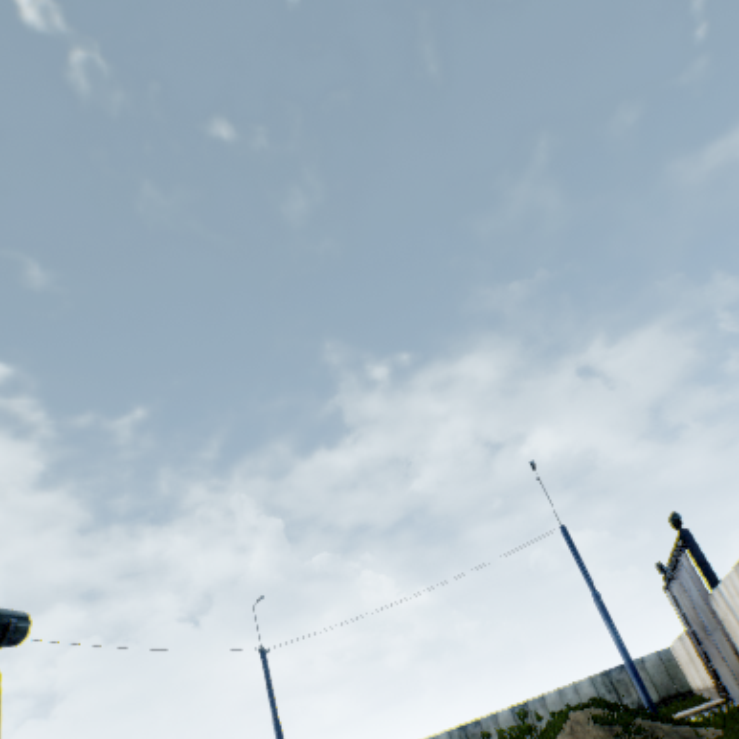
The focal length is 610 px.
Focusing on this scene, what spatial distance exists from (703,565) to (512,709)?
86.0 feet

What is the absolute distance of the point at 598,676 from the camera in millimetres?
40986

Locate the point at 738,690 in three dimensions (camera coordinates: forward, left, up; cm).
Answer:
(2474, -1572, -1371)

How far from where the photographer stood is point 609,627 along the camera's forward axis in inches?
820

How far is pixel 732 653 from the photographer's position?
22.6 m

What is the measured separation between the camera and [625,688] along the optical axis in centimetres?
4011

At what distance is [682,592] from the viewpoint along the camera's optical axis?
27.3m

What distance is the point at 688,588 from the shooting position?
25335mm

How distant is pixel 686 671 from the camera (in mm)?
37026

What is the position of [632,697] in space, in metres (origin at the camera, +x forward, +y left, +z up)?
(39.69, -17.97, -22.46)

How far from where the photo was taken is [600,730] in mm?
16060

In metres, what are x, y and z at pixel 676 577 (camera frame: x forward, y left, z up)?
(27.00, -14.05, -9.56)

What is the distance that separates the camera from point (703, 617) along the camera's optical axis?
24.9 meters

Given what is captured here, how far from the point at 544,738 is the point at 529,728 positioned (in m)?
1.54
